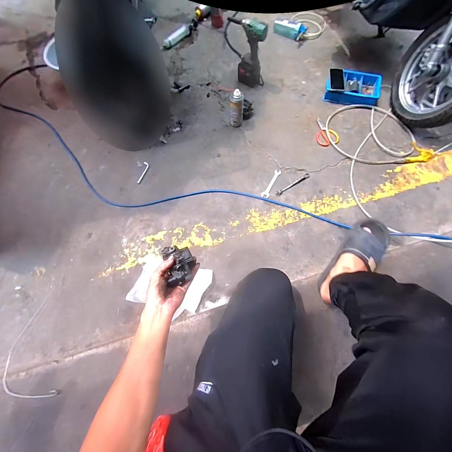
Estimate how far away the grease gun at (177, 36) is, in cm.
129.7
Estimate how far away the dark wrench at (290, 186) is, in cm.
101.1
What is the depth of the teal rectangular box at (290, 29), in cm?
127.3
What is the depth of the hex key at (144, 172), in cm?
106.8
